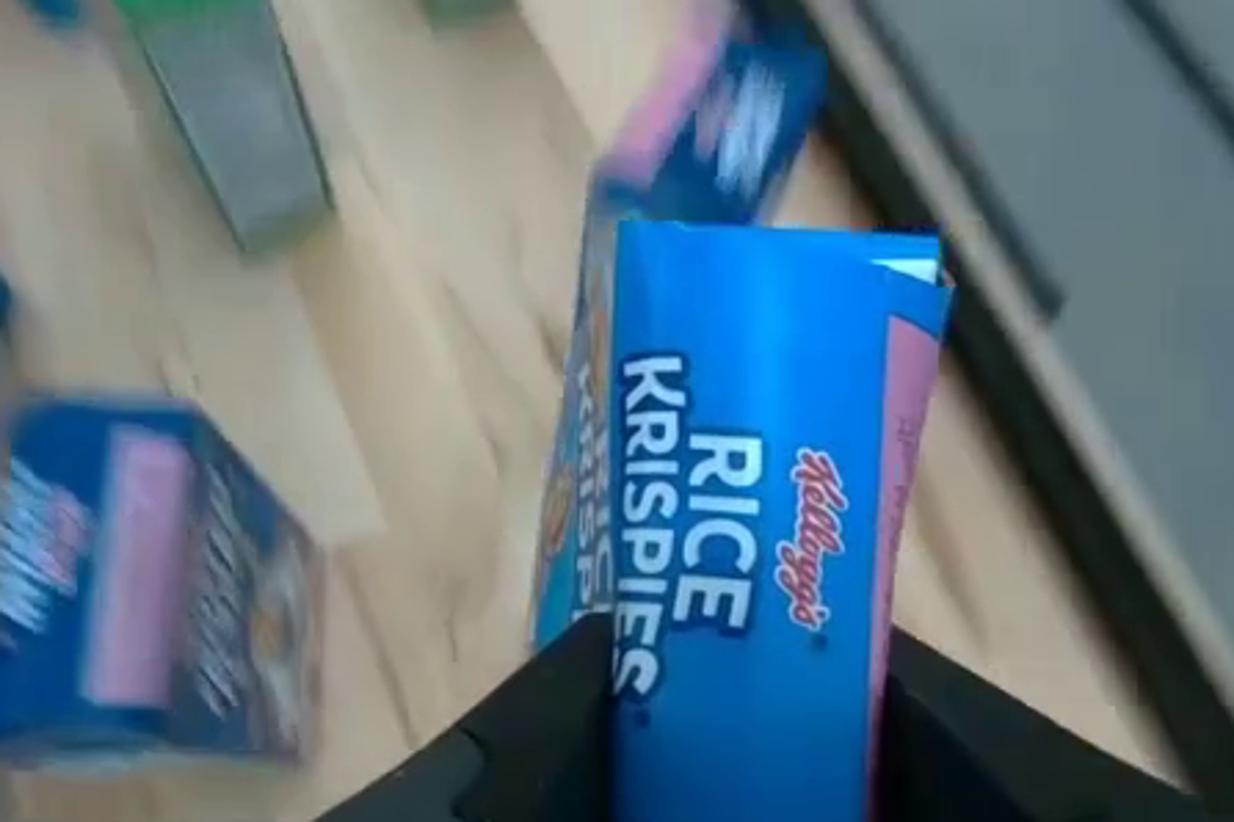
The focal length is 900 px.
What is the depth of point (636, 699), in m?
0.087
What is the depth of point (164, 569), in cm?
17.9
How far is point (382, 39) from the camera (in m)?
0.379
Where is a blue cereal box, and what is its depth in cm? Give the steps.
Position in the image: (147, 644)
Edges: (139, 398), (139, 757)
Size in the image = 757 - 398 = 359 px
True size: about 7.4 cm
Depth = focal length * true size / size in the image = 900 * 7.4 / 359 = 18.6 cm
